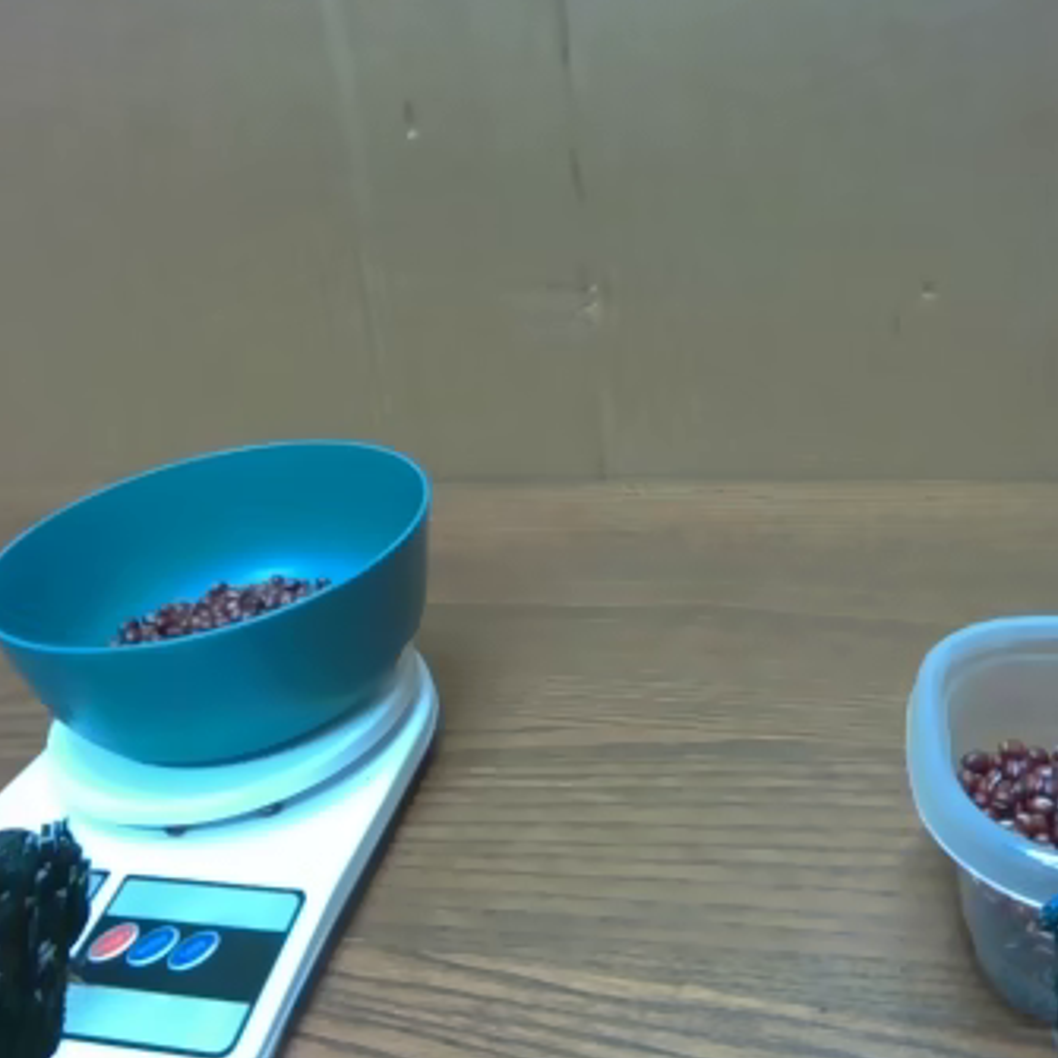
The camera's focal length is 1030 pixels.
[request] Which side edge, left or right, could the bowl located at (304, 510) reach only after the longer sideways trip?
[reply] right
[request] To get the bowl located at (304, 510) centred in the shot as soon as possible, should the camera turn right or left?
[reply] left
